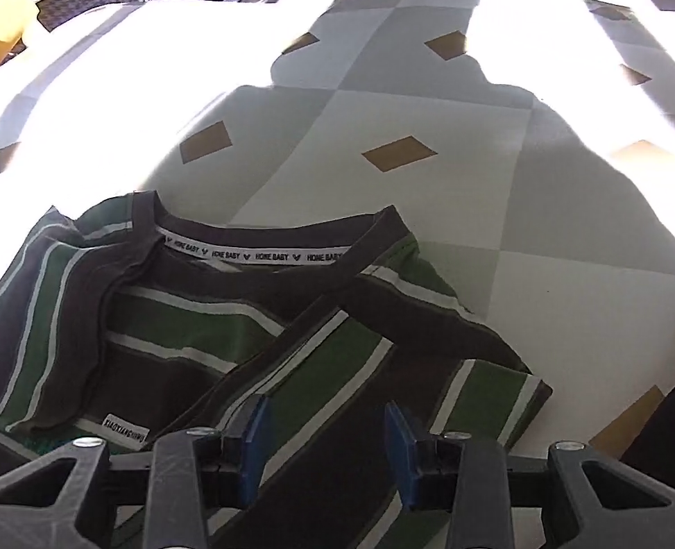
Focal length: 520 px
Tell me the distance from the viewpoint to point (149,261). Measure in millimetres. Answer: Around 302 mm.
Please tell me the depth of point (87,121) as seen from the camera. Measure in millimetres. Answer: Around 567 mm.
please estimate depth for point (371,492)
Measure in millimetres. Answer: Around 189 mm.
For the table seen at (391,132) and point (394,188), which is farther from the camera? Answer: The table seen at (391,132).
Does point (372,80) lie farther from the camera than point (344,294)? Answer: Yes.
